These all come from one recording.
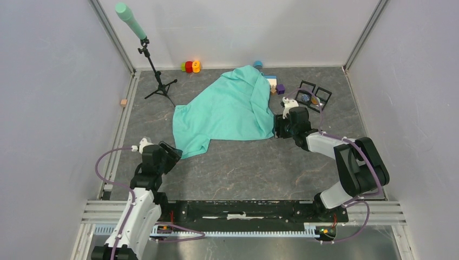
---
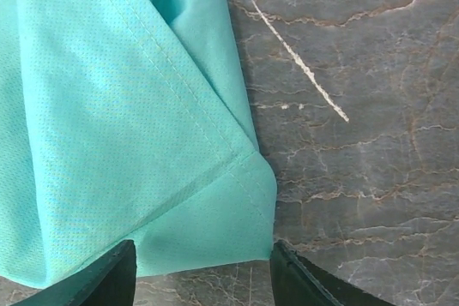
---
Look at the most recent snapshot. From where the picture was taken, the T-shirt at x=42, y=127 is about six inches away.
